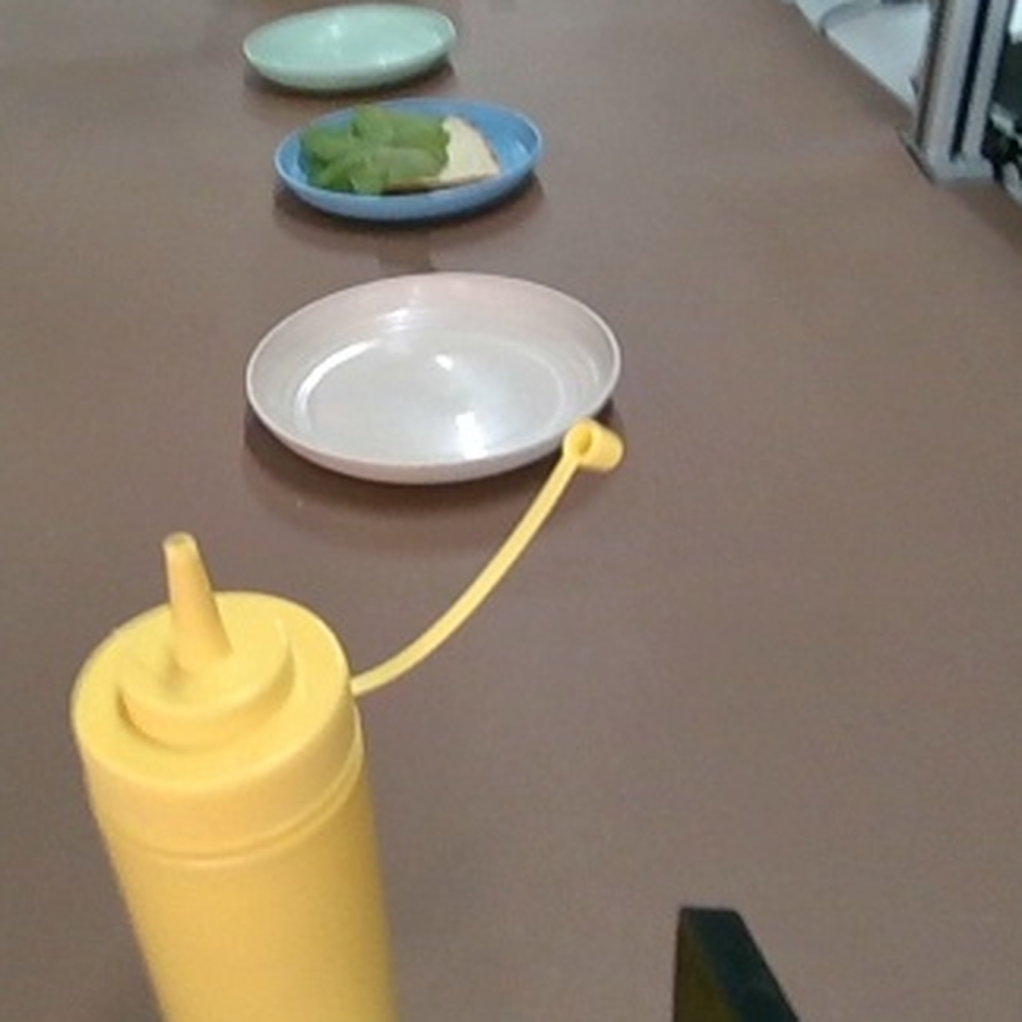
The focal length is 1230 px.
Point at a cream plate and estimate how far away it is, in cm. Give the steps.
Position in the image: (409, 378)
Opposite edges: (248, 378), (615, 378)
Span in the image = 615 − 248 = 367 px
Physical span ≈ 19.5 cm
Distance = focal length × physical span ÷ span in the image = 1230 × 19.5 ÷ 367 = 65.4 cm
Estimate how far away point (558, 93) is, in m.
1.06
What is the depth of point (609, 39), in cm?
116.5
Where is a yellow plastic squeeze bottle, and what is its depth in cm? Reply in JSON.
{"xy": [219, 732], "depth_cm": 24.8}
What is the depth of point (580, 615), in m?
0.52
